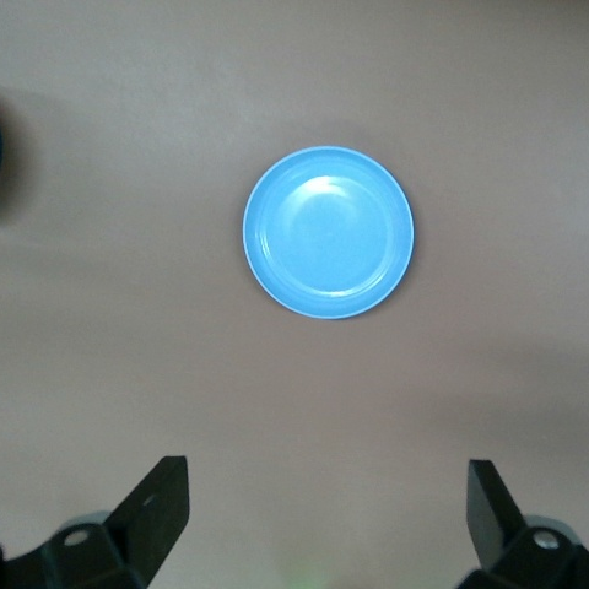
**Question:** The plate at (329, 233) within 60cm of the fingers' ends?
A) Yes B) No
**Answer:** A) Yes

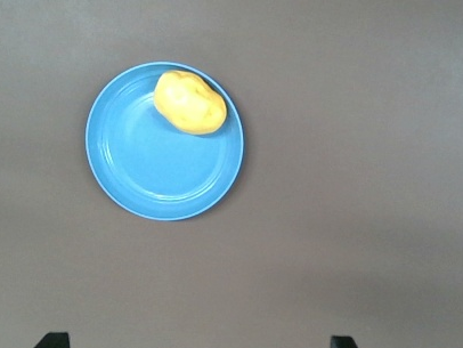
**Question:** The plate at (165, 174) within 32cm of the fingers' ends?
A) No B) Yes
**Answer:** A) No

